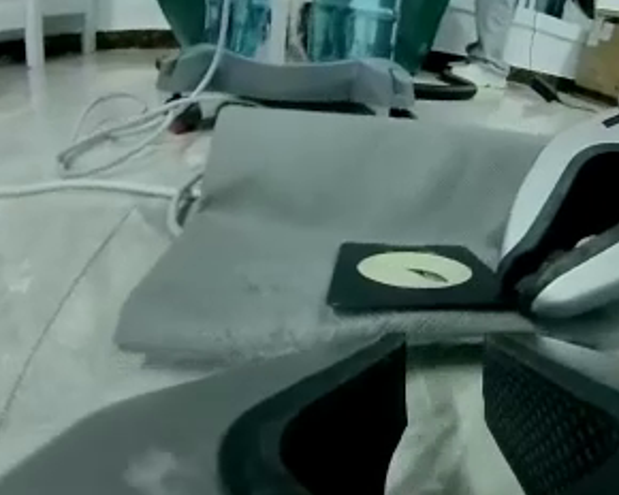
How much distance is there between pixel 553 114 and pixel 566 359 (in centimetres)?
95.0

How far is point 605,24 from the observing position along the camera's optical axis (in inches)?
36.52

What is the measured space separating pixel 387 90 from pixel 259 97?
0.531 feet

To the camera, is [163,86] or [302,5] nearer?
[302,5]

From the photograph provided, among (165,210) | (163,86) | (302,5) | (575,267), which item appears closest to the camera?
(575,267)

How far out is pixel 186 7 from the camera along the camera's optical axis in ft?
2.726

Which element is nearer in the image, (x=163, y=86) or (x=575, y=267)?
(x=575, y=267)

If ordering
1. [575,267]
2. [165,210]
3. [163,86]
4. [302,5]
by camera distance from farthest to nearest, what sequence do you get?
[163,86], [302,5], [165,210], [575,267]

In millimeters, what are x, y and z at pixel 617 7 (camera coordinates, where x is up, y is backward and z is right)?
(1339, -903, 1618)

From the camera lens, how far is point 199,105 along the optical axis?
0.418m

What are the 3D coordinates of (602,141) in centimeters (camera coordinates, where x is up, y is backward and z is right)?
(4.6, -10.3, 13.5)

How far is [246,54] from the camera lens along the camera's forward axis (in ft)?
1.246

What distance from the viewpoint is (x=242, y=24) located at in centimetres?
36.2

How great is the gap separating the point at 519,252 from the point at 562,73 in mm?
2039

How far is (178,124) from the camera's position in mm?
417

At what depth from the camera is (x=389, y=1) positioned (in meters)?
0.348

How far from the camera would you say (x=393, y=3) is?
0.357 m

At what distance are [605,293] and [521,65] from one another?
6.192 ft

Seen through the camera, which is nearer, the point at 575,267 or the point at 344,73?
the point at 575,267

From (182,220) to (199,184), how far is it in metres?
0.047

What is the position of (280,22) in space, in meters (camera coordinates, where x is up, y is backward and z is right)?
(0.262, -0.346, -0.053)

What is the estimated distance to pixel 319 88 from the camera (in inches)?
15.03

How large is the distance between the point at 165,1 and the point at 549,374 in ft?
3.940
